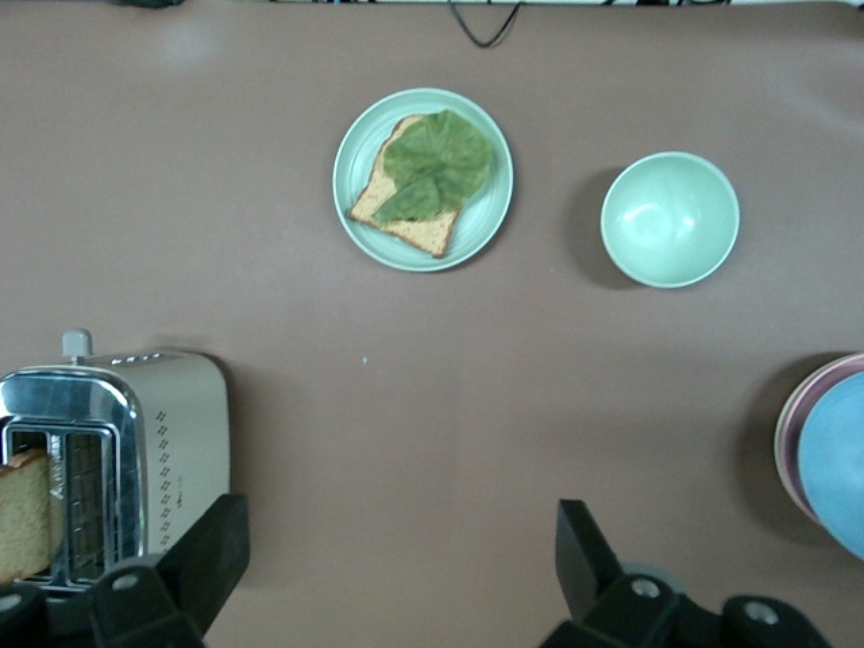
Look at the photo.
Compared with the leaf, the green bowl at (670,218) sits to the right in the photo.
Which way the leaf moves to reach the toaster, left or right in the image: left.
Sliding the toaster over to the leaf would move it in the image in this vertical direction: up.
